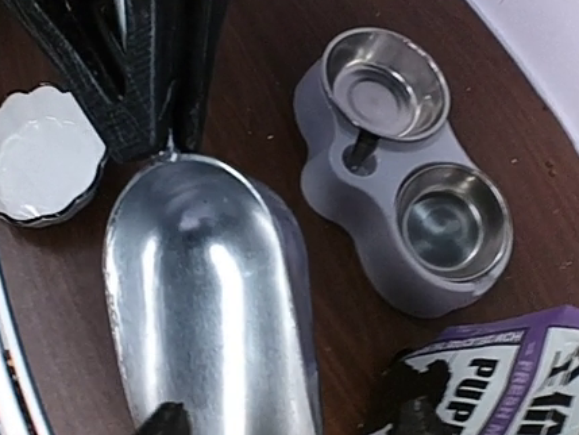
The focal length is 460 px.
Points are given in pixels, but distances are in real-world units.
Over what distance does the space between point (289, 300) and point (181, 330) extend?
0.104 feet

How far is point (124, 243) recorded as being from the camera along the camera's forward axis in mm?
117

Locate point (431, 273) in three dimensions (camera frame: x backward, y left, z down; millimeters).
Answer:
(-419, -134, 54)

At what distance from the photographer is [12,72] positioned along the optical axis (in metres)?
0.423

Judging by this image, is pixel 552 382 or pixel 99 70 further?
pixel 552 382

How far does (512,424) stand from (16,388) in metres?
0.358

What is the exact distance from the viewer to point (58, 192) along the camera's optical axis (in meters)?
0.373

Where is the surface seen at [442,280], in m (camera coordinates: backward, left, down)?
(-0.381, -0.132, 0.056)

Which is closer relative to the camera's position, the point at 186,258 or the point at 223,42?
the point at 186,258

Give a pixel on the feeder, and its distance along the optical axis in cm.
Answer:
[313, 166], 42.6 cm

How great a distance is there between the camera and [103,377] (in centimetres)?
34.0

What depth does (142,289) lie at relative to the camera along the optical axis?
11.6 cm

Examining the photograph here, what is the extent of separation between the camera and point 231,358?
4.41 inches

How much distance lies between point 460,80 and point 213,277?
538mm

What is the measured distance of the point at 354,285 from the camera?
16.42 inches

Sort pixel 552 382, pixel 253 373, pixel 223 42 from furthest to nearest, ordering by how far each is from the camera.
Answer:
1. pixel 223 42
2. pixel 552 382
3. pixel 253 373

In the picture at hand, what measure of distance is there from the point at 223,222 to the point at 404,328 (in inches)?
13.21

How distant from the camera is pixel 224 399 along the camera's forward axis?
0.111 metres
